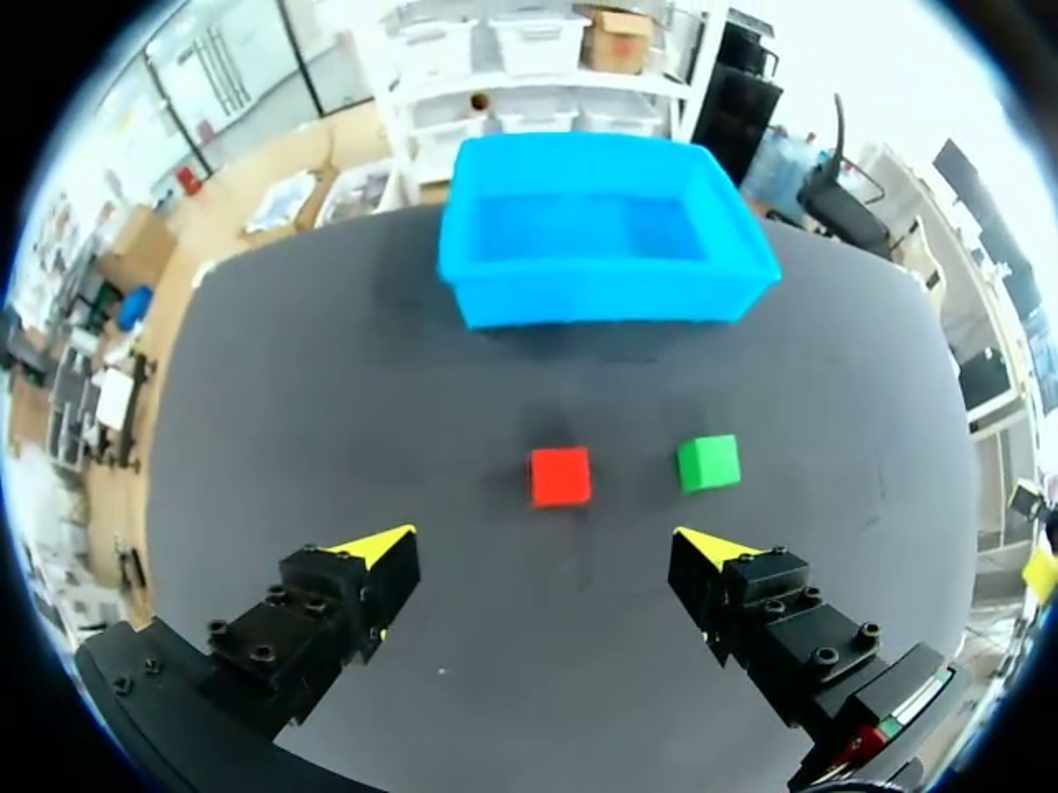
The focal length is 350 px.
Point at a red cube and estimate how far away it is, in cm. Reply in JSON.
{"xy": [561, 476], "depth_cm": 18.9}
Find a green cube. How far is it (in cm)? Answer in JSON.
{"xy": [710, 465], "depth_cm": 19.3}
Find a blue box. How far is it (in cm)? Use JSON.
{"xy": [498, 281], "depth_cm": 19.8}
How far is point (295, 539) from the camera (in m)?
0.193
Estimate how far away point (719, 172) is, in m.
0.227
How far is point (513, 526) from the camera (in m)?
0.207
